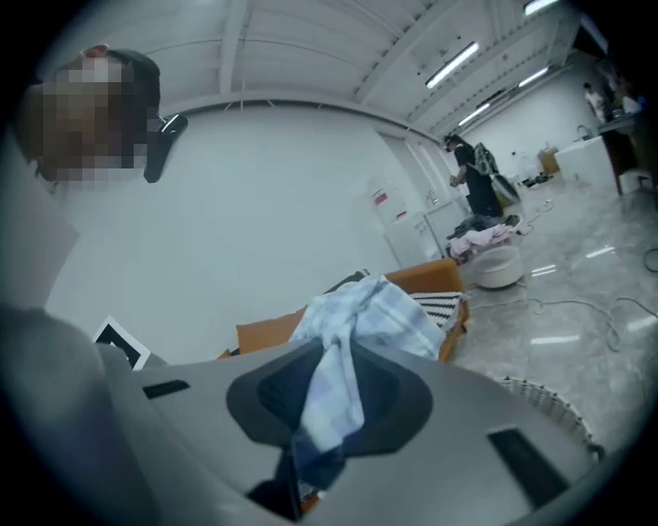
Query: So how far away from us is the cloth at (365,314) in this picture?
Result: It's about 0.108 meters away.
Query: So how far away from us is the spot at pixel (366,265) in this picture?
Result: It's about 1.265 meters away.
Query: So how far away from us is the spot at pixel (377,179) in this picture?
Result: It's about 1.309 meters away.
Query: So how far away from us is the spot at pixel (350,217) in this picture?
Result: It's about 1.303 meters away.
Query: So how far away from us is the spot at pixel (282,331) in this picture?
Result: It's about 0.666 meters away.
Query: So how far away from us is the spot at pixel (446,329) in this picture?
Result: It's about 0.518 meters away.
